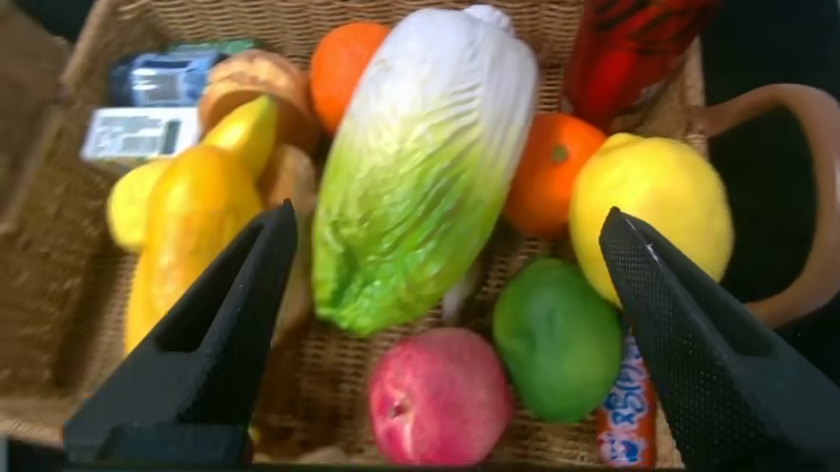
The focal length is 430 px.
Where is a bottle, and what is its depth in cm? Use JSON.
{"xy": [637, 33], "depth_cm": 20.6}
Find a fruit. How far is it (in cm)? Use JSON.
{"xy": [439, 400], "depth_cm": 19.2}
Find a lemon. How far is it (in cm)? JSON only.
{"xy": [646, 176], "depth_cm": 18.7}
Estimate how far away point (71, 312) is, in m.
0.29
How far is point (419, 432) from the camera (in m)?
0.19
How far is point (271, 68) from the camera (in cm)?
26.5
